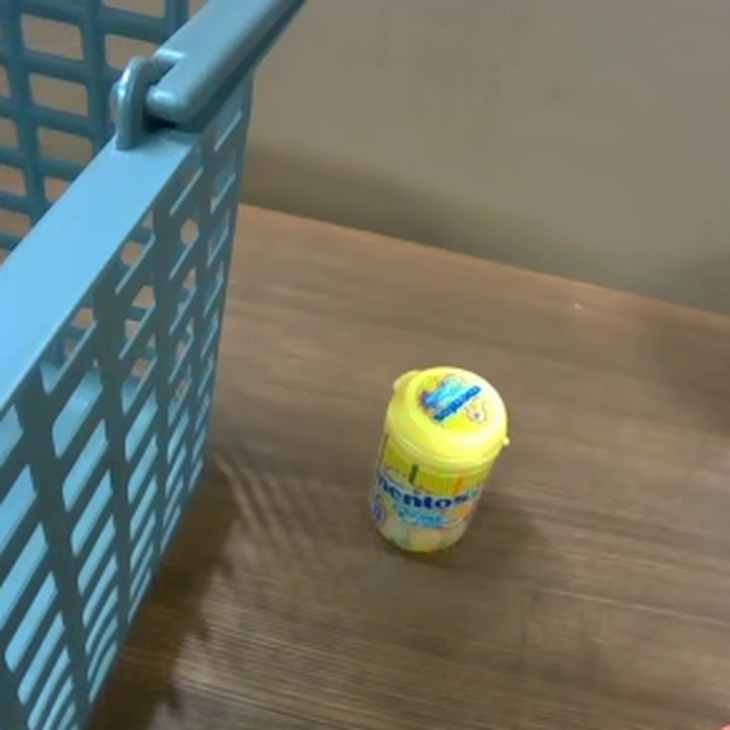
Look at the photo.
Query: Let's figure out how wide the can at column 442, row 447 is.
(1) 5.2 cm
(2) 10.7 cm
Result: (1) 5.2 cm
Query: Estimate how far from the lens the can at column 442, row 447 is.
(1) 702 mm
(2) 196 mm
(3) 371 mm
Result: (3) 371 mm
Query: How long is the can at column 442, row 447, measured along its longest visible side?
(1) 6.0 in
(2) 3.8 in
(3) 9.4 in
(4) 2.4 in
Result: (2) 3.8 in
